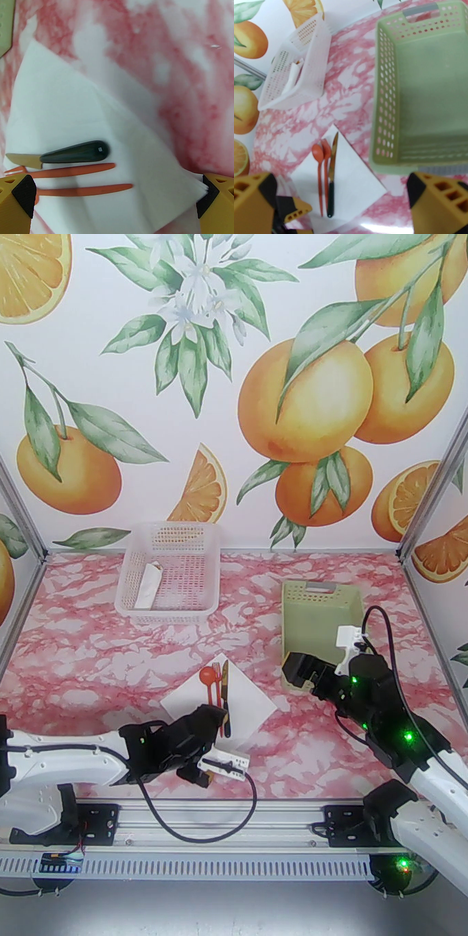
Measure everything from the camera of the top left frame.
the red-orange spoon @ (86,191) forward separation from the jaw tips along the gripper's pointing direction (millimetres)	26
L/R offset from the jaws to the red-orange spoon @ (86,191) (millimetres; positive means right)	-16
Up/down (gripper camera) from the gripper axis to the red-orange spoon @ (86,191)	down
hand-cam up/down offset from the tool axis to the paper napkin @ (60,108) (millimetres; use signs: + is down)	-5
the paper napkin @ (60,108) ahead of fingertips along the gripper's axis (millimetres)	71
sideways move to the paper napkin @ (60,108) (millimetres; positive means right)	-36
